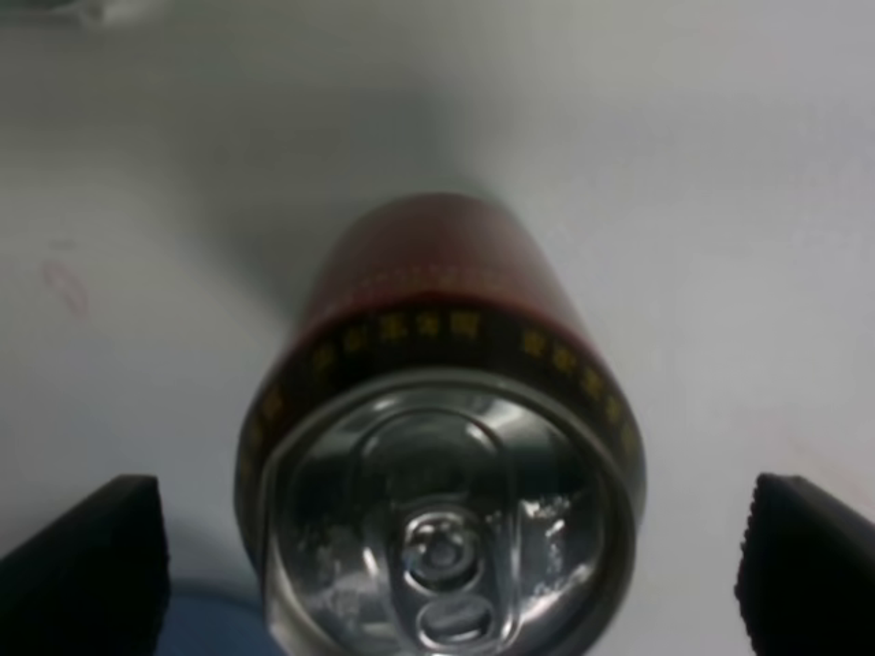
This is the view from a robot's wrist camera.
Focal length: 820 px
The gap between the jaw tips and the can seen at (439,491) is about 1.2 centimetres.
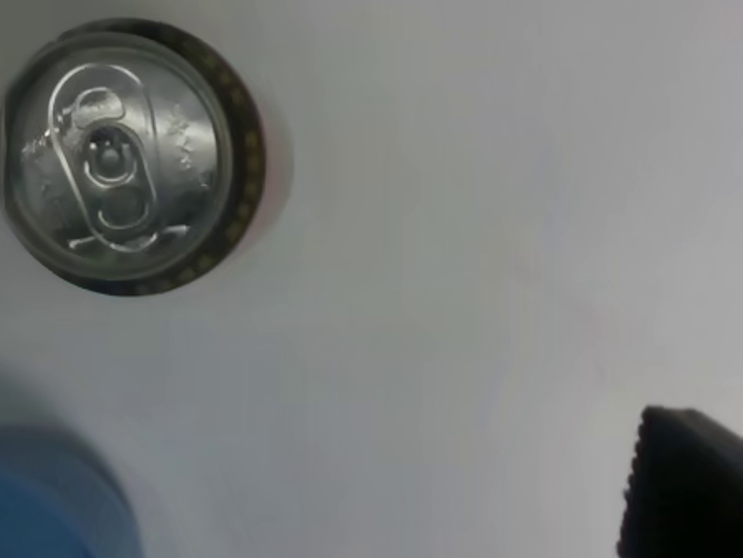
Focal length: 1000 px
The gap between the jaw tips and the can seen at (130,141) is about 11.7 centimetres.
